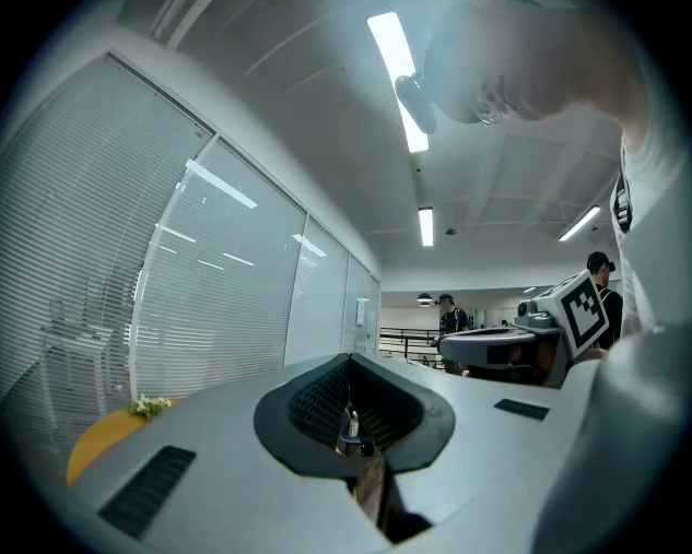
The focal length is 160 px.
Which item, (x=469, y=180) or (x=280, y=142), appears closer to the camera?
(x=280, y=142)

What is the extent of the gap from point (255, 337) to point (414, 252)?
4.559 meters

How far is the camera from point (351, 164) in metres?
2.560

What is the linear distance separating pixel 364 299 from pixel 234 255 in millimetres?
2688

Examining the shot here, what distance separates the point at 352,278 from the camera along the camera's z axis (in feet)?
9.538

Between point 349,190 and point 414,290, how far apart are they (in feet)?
10.292

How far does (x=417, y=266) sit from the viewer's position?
453.0 cm

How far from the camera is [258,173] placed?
120.3cm

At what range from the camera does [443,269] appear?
13.939 feet

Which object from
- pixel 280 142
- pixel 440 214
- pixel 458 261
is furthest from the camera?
pixel 458 261

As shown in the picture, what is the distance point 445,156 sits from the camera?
7.246 ft

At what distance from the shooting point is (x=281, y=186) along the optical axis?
1.418 meters

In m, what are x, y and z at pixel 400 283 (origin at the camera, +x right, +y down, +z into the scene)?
(1.573, 0.190, 4.595)

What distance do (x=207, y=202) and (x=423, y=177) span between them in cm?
335.0

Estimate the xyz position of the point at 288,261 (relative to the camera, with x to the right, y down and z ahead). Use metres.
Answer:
(-0.570, -0.151, 1.565)

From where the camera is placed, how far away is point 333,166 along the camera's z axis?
2.441 metres

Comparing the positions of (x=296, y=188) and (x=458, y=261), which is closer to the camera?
(x=296, y=188)

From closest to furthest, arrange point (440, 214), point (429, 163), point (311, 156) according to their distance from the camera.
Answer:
point (311, 156) < point (429, 163) < point (440, 214)

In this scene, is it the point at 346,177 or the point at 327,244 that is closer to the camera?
the point at 327,244

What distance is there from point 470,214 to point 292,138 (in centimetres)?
409.9

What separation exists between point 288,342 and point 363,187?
9.875 ft

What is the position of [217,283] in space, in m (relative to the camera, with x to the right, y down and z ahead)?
(-0.873, 0.046, 0.950)

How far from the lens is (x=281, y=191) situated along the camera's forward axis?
1.450 metres
